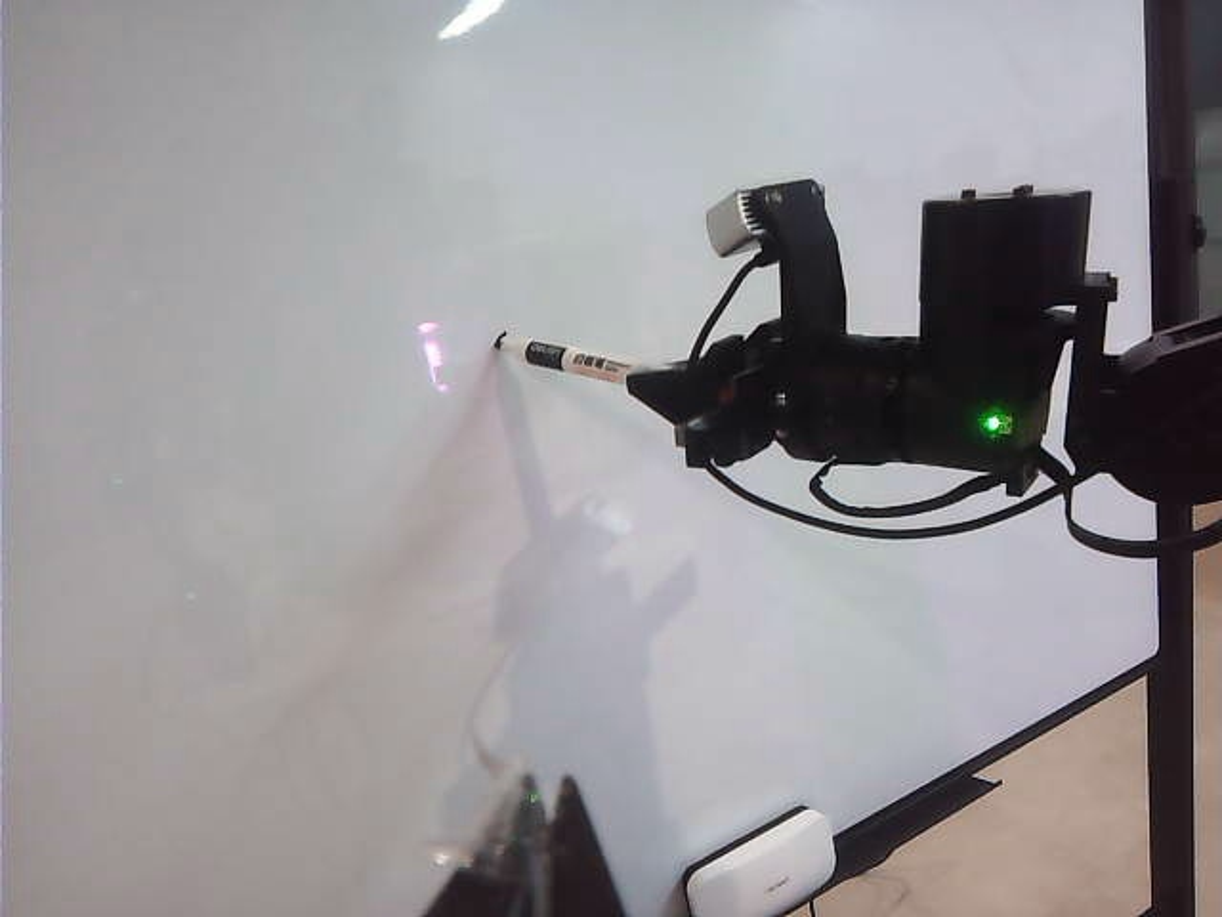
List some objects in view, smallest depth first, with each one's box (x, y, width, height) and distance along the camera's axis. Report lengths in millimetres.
- whiteboard: [4, 0, 1151, 917]; 508 mm
- white whiteboard eraser: [684, 806, 152, 111]; 677 mm

